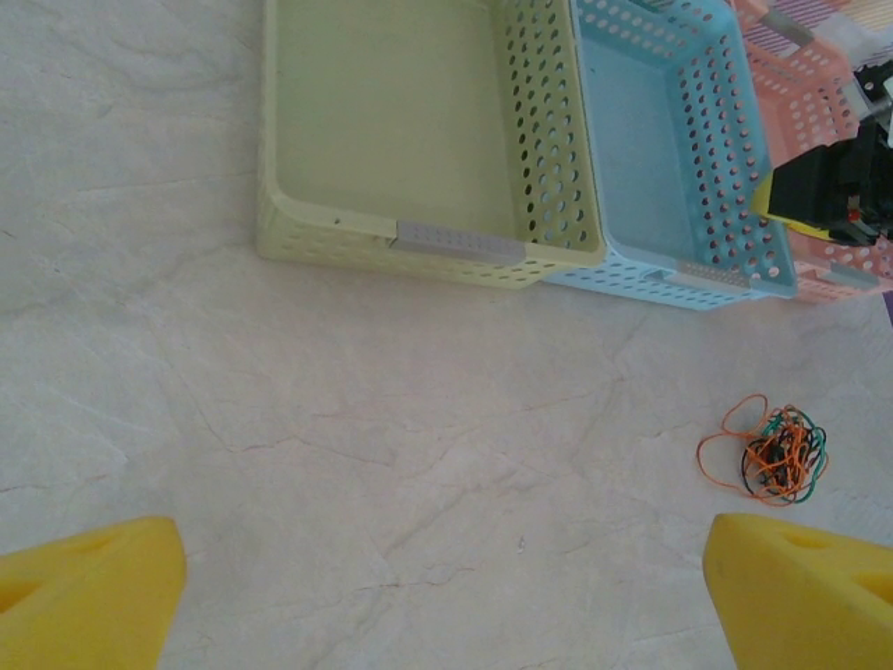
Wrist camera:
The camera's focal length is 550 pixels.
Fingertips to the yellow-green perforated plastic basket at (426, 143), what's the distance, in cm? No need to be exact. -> 36
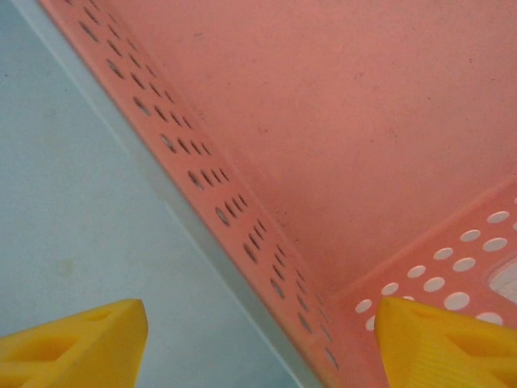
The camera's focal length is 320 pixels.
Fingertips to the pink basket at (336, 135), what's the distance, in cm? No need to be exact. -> 11
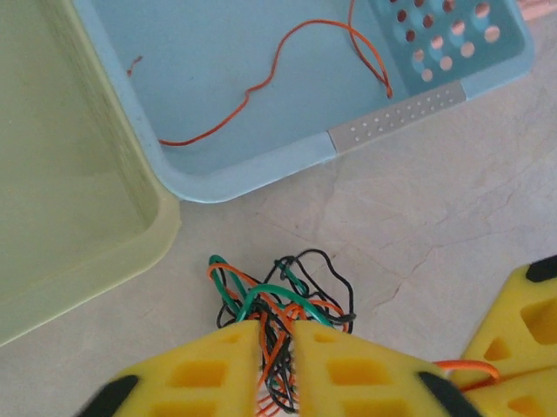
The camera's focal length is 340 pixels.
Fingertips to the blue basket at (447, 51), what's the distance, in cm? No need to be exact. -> 22
